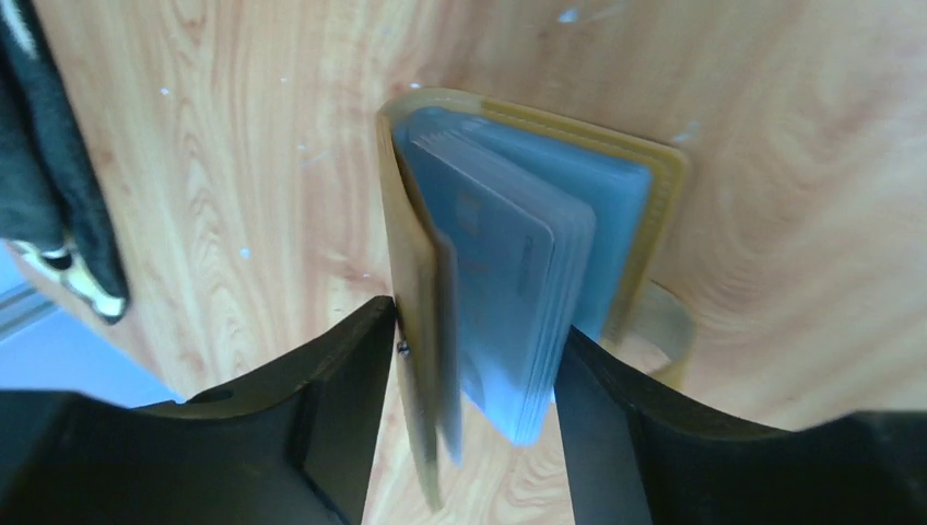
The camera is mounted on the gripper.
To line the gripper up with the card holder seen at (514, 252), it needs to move 11 mm to the right.
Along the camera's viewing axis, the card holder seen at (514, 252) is 111 mm out.
